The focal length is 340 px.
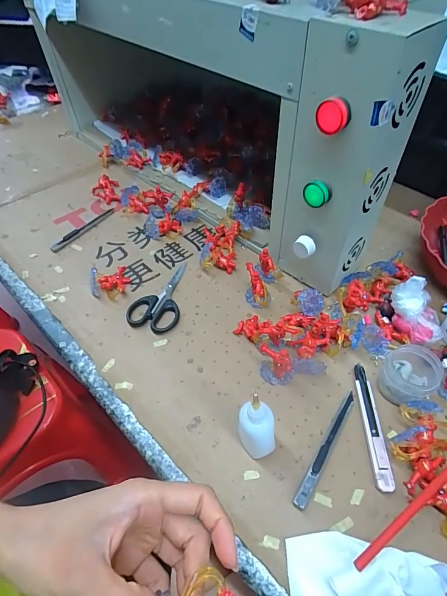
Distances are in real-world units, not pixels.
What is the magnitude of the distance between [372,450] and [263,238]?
1.065ft

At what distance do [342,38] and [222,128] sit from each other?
0.391 meters

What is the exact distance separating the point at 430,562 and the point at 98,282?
461 mm

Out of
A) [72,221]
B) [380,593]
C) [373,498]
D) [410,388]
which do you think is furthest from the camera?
[72,221]

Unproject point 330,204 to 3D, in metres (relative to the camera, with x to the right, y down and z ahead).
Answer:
(0.119, -0.102, 0.389)

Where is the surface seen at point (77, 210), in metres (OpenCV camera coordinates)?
(-0.250, -0.148, 0.614)

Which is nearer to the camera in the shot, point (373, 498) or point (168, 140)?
point (373, 498)

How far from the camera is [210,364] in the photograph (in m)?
0.398

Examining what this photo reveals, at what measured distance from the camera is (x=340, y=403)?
1.180ft

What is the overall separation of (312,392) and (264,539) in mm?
151

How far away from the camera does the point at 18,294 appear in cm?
50.2

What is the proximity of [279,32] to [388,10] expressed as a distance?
89 millimetres

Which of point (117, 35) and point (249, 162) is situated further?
point (249, 162)

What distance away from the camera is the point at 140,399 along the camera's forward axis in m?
0.376

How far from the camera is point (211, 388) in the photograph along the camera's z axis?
377mm

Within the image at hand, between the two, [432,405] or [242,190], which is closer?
[432,405]

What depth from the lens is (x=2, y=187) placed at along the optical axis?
687mm

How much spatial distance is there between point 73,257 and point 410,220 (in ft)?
1.771

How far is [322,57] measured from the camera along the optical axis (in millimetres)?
305

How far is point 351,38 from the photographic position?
0.278 metres

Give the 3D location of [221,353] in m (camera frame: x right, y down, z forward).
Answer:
(-0.002, 0.068, 0.409)

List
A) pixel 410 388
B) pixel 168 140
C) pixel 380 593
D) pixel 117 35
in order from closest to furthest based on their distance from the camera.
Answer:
1. pixel 380 593
2. pixel 410 388
3. pixel 117 35
4. pixel 168 140

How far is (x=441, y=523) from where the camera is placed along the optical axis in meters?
0.284
